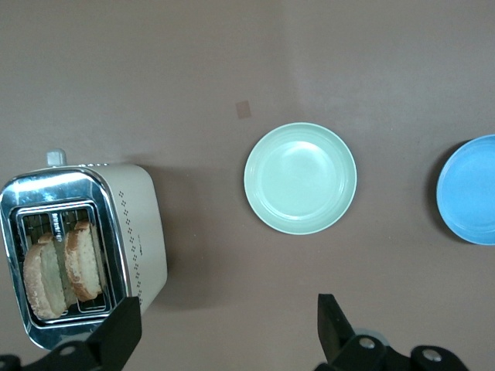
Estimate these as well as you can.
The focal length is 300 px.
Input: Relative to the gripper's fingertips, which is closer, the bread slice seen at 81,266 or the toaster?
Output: bread slice
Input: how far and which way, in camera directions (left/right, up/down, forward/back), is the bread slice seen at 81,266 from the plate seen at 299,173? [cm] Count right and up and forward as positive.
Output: -29.2, -12.1, -19.0
